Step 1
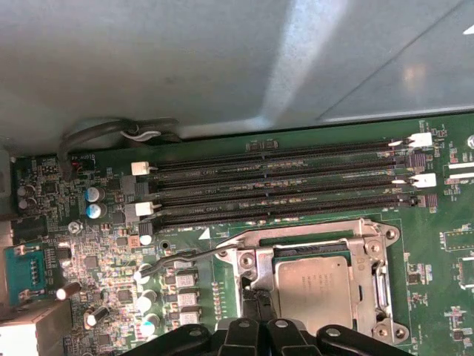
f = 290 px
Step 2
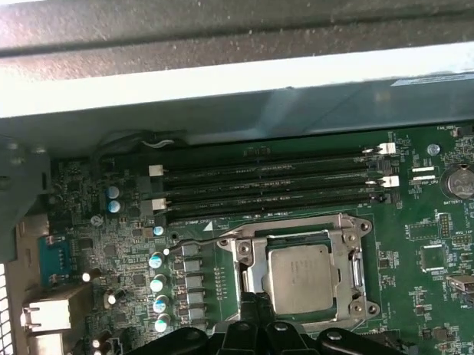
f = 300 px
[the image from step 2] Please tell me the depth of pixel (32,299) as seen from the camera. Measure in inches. Judging by eye, pixel (32,299) is 6.8 inches from the camera.
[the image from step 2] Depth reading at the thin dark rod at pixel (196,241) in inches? From where the picture was taken, the thin dark rod at pixel (196,241) is about 7.8 inches away.
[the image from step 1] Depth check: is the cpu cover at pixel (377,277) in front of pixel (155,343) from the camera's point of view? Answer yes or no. No.
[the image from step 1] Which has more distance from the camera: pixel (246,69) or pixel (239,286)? Of pixel (239,286) and pixel (246,69), the one sitting further away is pixel (239,286).
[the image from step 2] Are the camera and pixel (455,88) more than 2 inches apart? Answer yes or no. Yes.
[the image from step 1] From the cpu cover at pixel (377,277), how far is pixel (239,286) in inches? Straight-line distance, the cpu cover at pixel (377,277) to pixel (239,286): 2.9 inches.
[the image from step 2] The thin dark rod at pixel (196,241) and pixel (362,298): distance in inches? The real-world distance between the thin dark rod at pixel (196,241) and pixel (362,298) is approximately 4.5 inches.
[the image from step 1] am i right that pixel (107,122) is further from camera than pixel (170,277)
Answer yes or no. No.
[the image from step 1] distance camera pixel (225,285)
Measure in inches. Pixel (225,285) appears at a camera distance of 6.4 inches.
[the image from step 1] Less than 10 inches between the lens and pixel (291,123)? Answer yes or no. Yes.
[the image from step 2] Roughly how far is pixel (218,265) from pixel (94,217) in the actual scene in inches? Measured point to point, pixel (218,265) and pixel (94,217) are 3.4 inches apart.
